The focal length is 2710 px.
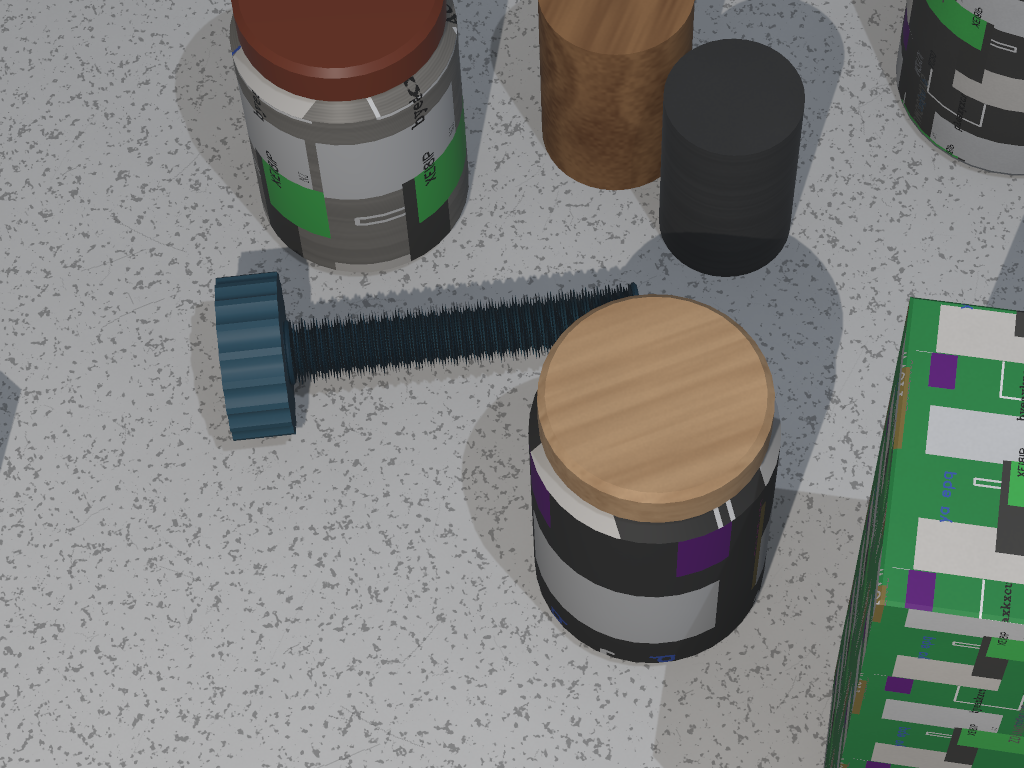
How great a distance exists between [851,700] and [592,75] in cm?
24.8

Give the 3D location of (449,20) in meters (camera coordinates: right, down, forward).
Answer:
(-0.018, -0.103, 0.766)

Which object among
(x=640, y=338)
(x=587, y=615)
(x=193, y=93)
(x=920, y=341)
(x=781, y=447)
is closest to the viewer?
(x=920, y=341)

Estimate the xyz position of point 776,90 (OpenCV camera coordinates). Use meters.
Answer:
(0.076, -0.084, 0.777)

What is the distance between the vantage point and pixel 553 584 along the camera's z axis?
74.8 centimetres

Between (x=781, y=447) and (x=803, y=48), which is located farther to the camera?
(x=803, y=48)

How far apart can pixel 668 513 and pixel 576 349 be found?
0.049 m

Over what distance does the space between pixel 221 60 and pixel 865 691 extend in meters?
0.372

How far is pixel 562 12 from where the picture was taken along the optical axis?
2.579ft

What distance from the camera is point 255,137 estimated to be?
30.96 inches

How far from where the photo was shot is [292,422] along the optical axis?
0.782m

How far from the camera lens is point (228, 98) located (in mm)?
862

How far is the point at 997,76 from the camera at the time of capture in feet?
2.605

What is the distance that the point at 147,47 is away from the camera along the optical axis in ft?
2.864

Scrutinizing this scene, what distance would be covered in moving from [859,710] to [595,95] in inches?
10.31

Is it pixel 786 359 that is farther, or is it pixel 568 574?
pixel 786 359

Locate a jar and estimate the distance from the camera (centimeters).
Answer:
[652,477], 67.7 centimeters

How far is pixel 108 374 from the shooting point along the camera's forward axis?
32.12 inches
